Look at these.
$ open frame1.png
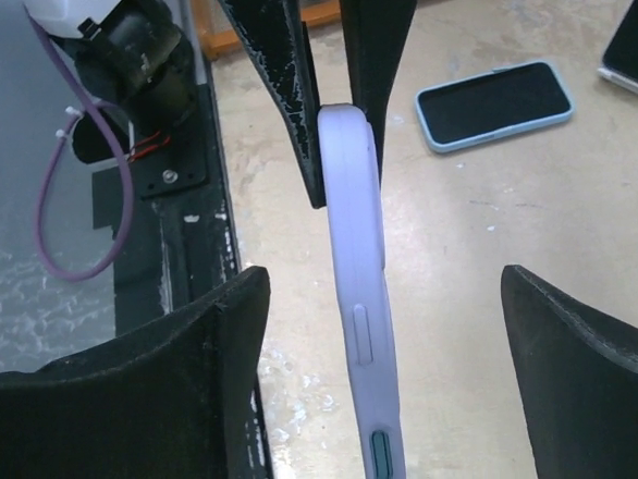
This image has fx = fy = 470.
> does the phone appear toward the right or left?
right
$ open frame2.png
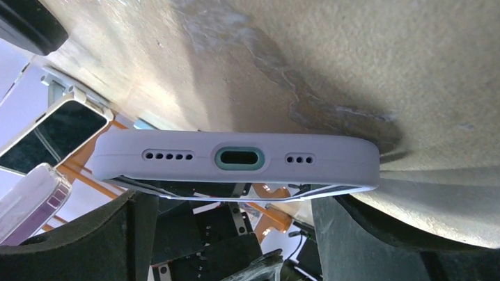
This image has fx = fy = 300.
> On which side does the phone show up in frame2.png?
left
